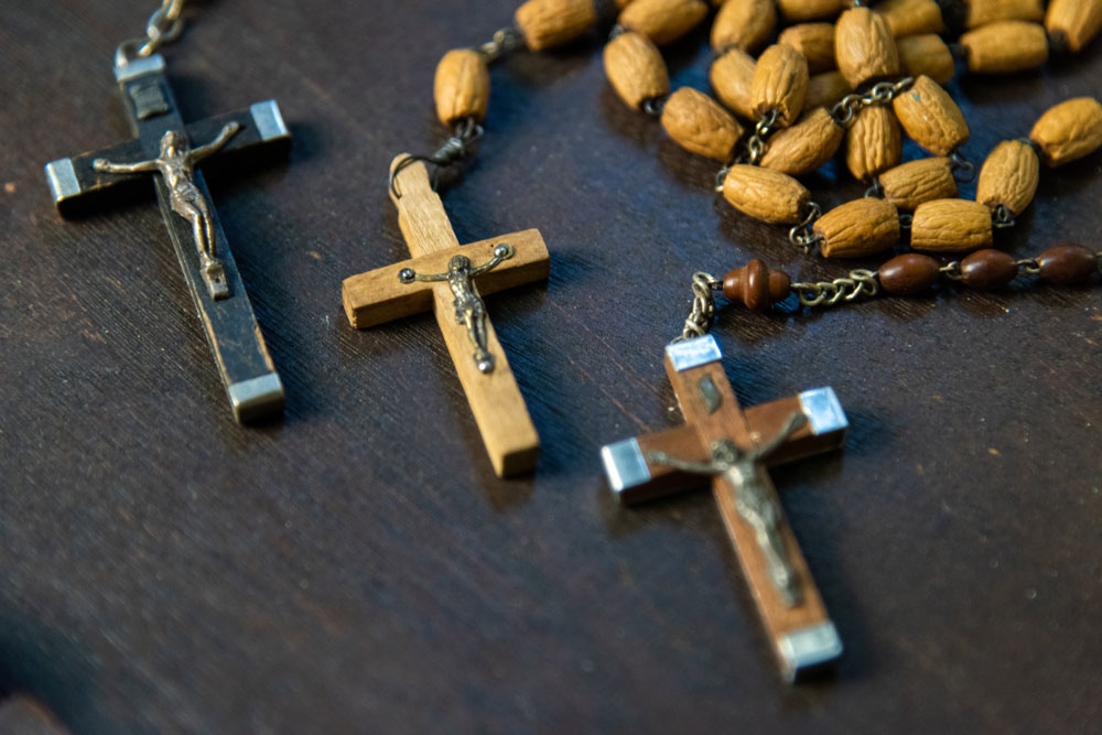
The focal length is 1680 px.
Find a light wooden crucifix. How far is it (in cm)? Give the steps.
Location: (741, 488)
Edge pixels: (678, 343), (823, 663)
Size in the image = √((823 − 678)² + (663 − 343)²) = 351 px
Actual size ≈ 4.0 cm
Depth = focal length × actual size / size in the image = 1680 × 4.0 / 351 = 19.1 cm
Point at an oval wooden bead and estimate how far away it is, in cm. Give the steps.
Location: (766, 194)
Edge pixels: (724, 180), (805, 208)
Size in the image = √((805 − 724)² + (208 − 180)²) = 86 px
Actual size ≈ 1.1 cm
Depth = focal length × actual size / size in the image = 1680 × 1.1 / 86 = 21.5 cm
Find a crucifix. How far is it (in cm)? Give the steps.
Location: (188, 213)
Edge pixels: (126, 61), (268, 414)
Size in the image = √((268 − 126)² + (414 − 61)²) = 380 px
Actual size ≈ 4.9 cm
Depth = focal length × actual size / size in the image = 1680 × 4.9 / 380 = 21.7 cm
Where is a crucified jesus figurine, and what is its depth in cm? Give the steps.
Location: (753, 497)
Edge pixels: (724, 440), (799, 601)
Size in the image = √((799 − 724)² + (601 − 440)²) = 178 px
Actual size ≈ 2.0 cm
Depth = focal length × actual size / size in the image = 1680 × 2.0 / 178 = 18.9 cm
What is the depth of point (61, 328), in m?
0.208
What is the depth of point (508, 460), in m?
0.192
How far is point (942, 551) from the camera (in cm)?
19.1
